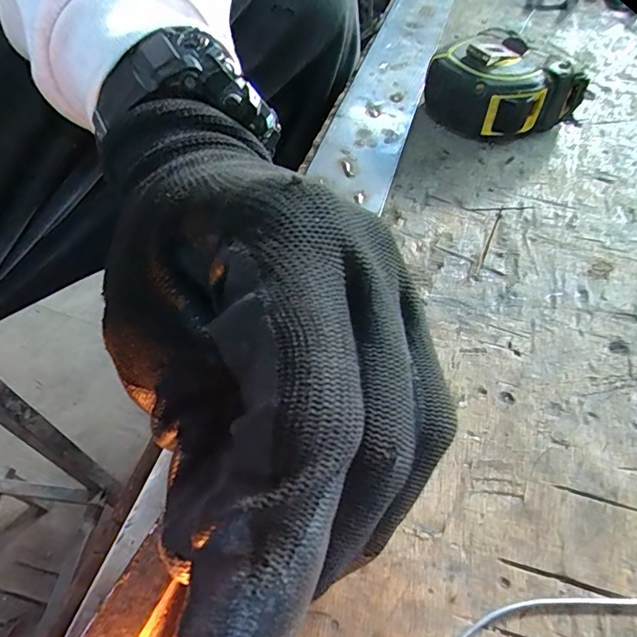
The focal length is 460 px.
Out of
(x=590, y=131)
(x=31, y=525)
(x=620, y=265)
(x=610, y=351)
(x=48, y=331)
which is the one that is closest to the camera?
(x=610, y=351)

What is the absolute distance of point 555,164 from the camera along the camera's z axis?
0.839 ft

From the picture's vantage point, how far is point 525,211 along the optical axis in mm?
231

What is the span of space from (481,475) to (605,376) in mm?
66

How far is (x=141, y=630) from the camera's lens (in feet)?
0.363

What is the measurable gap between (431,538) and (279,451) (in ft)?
0.306

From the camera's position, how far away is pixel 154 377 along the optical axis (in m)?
0.107

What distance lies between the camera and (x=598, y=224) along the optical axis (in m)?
0.226

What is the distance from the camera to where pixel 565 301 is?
0.198m

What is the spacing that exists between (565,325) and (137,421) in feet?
3.072

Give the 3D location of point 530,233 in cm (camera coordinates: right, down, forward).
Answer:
(10.3, -4.1, 22.3)

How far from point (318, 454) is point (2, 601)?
3.253ft

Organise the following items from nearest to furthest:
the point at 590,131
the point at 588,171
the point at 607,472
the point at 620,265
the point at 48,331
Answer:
the point at 607,472
the point at 620,265
the point at 588,171
the point at 590,131
the point at 48,331

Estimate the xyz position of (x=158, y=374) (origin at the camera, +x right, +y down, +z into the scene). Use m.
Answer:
(-0.037, 0.013, 0.106)

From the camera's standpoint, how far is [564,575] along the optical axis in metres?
0.137

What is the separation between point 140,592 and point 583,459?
14.4cm

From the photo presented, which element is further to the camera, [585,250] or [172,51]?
[585,250]

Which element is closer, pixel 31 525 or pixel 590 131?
pixel 590 131

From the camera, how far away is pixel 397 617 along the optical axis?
131 millimetres

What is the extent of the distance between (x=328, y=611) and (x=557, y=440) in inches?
3.77

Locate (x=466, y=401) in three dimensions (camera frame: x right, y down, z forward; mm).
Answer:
(55, 31, 171)

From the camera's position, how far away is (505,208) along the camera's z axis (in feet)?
0.766
